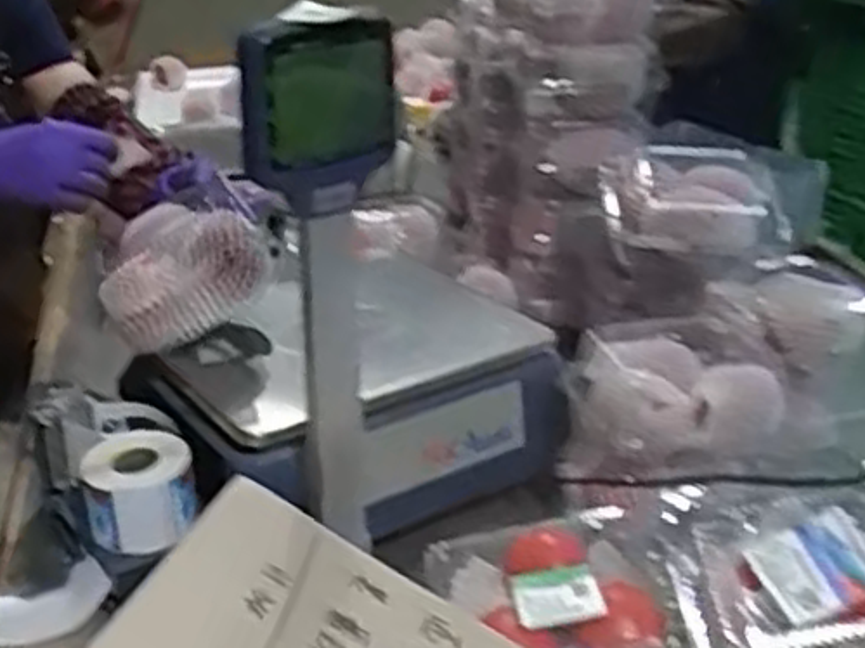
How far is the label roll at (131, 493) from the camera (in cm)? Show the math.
Edge pixels: (137, 429), (137, 556)
True size ≈ 10.9 cm
Size in pixels = 556 − 429 = 127 px
Focal length ≈ 1110 px
Depth = focal length × true size / size in pixels = 1110 × 10.9 / 127 = 95.3 cm
